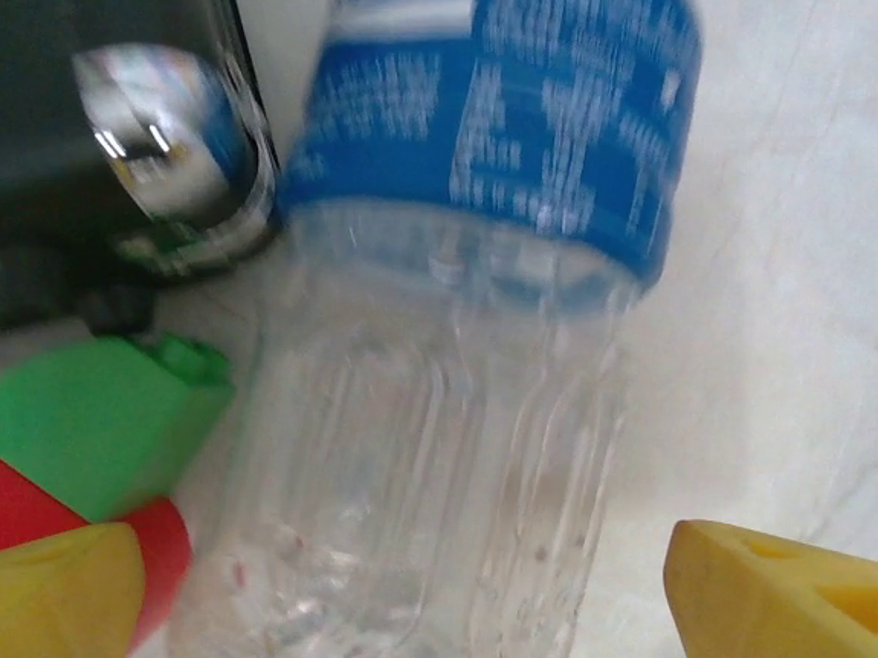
Teleop here, how wide is the green block at (103, 420) so I can set the jaws?

Around 0.035 metres

What's the camera depth reading for the black case at (25, 205)?

Around 0.074 metres

